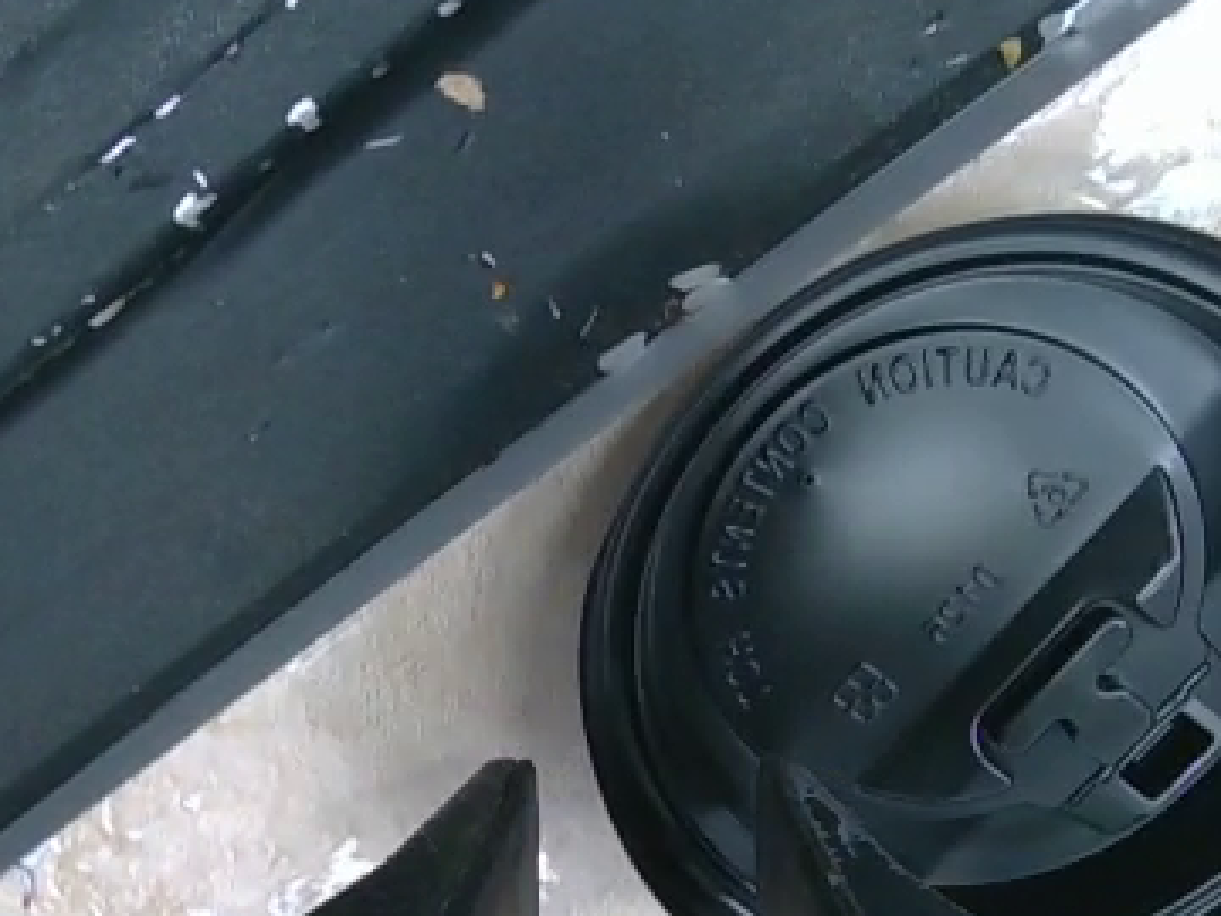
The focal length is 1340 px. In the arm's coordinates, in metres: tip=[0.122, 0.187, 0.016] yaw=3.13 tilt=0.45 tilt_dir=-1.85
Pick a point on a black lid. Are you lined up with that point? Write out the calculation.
Black lid: at (1056, 537)
Where the gripper would land: (639, 762)
Error right in the image ≈ 0.047 m
Error up in the image ≈ 0.026 m
Image right, in the arm's axes = (cos(yaw), sin(yaw)) = (cos(3.13), sin(3.13)) = (-1.000, 0.012)
Image up, in the arm's axes = (-sin(yaw), cos(yaw)) = (-0.012, -1.000)
Move = error right * image right + error up * image up = 0.047 * (-1.000, 0.012) + 0.026 * (-0.012, -1.000) = (-0.047, -0.025) m
Target = tip + move = (0.122, 0.187) + (-0.047, -0.025) = (0.075, 0.162) m
Distance to move = sqrt((-0.047)^2 + (-0.025)^2) = 0.053 m
Lined up (within 0.02 m)? 0.053 >= 0.02, so no
